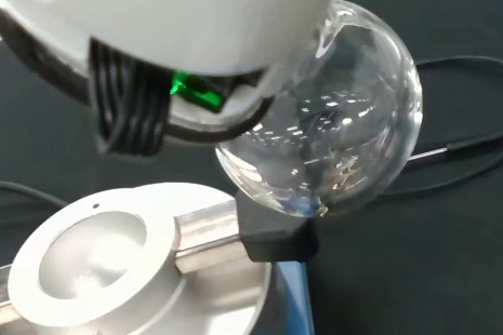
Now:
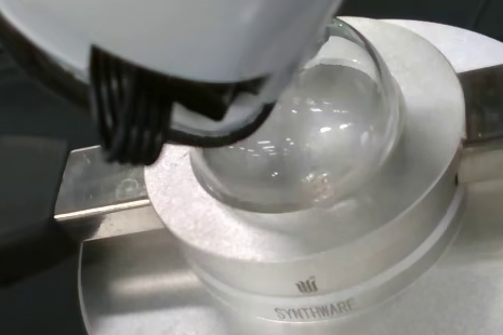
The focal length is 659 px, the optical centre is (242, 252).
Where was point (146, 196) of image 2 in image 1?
[9, 298]
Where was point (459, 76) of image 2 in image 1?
[179, 215]
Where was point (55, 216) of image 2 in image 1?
out of view
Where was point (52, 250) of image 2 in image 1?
out of view
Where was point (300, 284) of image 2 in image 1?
out of view
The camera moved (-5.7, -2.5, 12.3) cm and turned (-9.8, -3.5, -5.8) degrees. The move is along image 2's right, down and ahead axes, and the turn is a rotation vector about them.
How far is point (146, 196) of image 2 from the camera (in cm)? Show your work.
Same point in image 1: (9, 298)
Lens distortion: small
Without the rotation = (9, 298) rotated by (9.8, 3.5, 5.8) degrees = (55, 164)
Shift in x = 55 - 146 = -91 px
Pixels from centre = 55 - 242 = -187 px
Depth = (focal length * move right - pixels from centre * move ahead) / shift = (659 * (-5.7) - (-187) * 12.3) / (-91) = (-3756.3 - (-2300.1)) / (-91) = -1456.2 / (-91) = 16.0 cm
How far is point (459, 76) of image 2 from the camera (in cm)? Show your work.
Same point in image 1: (179, 215)
Lens distortion: small
Without the rotation = (179, 215) rotated by (9.8, 3.5, 5.8) degrees = (228, 96)
Shift in x = 228 - 459 = -231 px
Pixels from centre = 228 - 242 = -14 px
Depth = (focal length * move right - pixels from centre * move ahead) / shift = (659 * (-5.7) - (-14) * 12.3) / (-231) = (-3756.3 - (-172.2)) / (-231) = -3584.1 / (-231) = 15.5 cm
